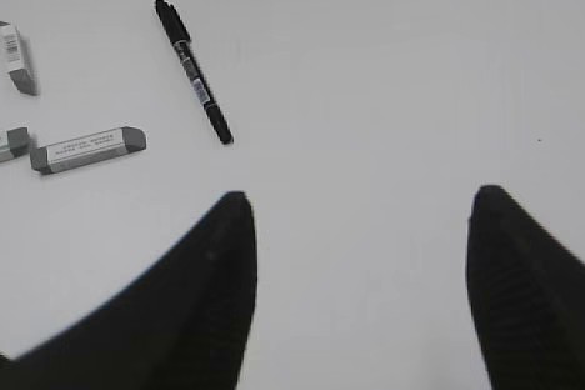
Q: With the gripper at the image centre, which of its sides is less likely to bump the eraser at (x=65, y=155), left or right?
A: right
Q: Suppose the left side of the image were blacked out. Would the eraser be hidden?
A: yes
